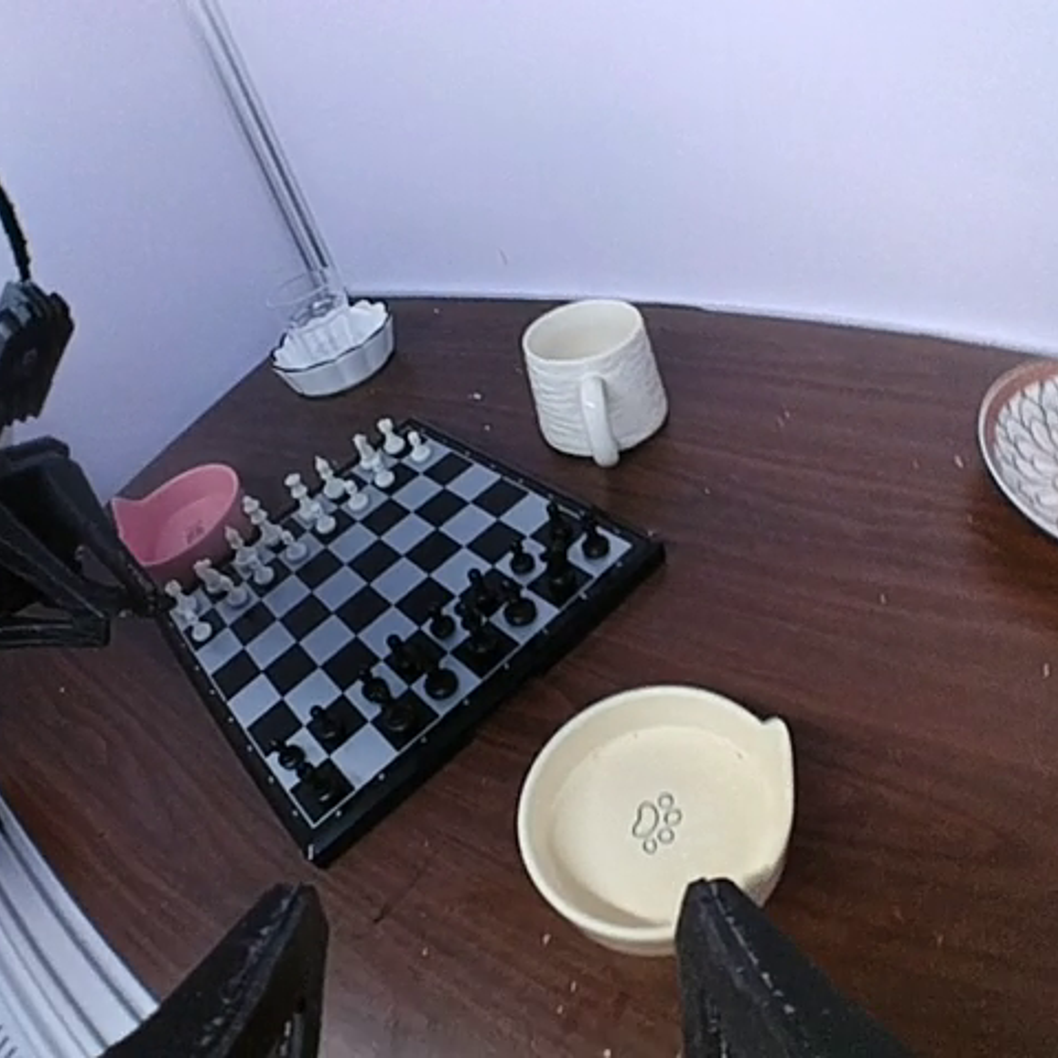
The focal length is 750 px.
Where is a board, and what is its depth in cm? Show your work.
Pixel: (289, 655)
Edge pixels: (236, 749), (539, 483)
Size in the image = √((539 - 236)² + (749 - 483)²) = 403 px
Actual size ≈ 27.3 cm
Depth = focal length × actual size / size in the image = 750 × 27.3 / 403 = 50.8 cm
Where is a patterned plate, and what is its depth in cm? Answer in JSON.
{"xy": [1019, 419], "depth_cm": 42.2}
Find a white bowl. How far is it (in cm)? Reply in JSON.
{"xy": [662, 787], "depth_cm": 34.6}
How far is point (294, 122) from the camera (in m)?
0.824
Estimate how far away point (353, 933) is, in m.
0.342
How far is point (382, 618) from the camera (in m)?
0.480
